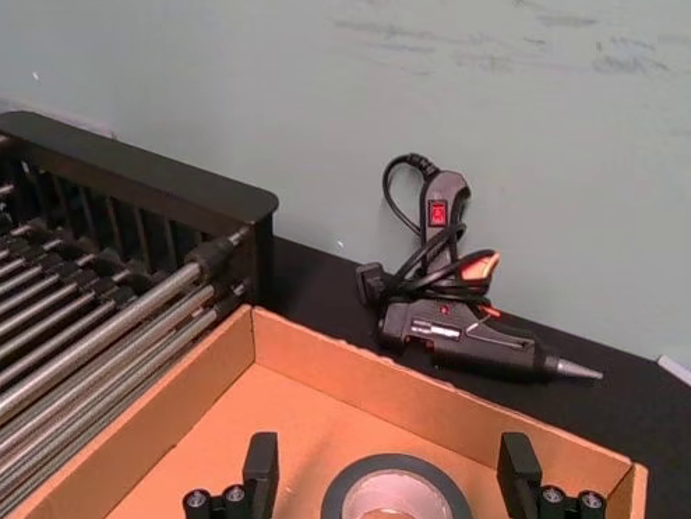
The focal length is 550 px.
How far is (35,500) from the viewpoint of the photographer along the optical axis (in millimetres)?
197

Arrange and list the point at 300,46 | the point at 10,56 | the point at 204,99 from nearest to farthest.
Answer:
the point at 300,46
the point at 204,99
the point at 10,56

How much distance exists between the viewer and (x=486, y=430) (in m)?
0.25

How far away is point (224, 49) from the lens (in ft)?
1.20

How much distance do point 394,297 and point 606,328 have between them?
0.443 ft

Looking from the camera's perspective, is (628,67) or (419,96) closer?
(628,67)

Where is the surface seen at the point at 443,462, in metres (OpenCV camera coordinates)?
(0.048, 0.099, 0.261)

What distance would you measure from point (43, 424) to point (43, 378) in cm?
1.9

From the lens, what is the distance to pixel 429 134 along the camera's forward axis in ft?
1.05

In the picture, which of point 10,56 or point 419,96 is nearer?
point 419,96

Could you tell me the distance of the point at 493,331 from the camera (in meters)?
0.30

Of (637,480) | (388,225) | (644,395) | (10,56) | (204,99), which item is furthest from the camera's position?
(10,56)

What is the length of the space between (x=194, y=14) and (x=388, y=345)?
0.24 meters

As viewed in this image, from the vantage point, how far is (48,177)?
0.36 meters

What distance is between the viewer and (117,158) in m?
0.32

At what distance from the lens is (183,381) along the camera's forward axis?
0.25m

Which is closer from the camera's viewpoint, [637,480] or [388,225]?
[637,480]

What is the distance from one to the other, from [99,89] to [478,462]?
0.39 meters

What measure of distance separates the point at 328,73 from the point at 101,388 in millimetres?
216

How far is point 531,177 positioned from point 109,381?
23.4 cm

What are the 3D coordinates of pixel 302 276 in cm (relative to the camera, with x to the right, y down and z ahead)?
(-3.0, 1.2, 38.5)

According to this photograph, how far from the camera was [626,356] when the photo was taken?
12.88 inches

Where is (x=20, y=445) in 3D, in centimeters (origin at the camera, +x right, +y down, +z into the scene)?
(-11.5, 6.6, 19.5)
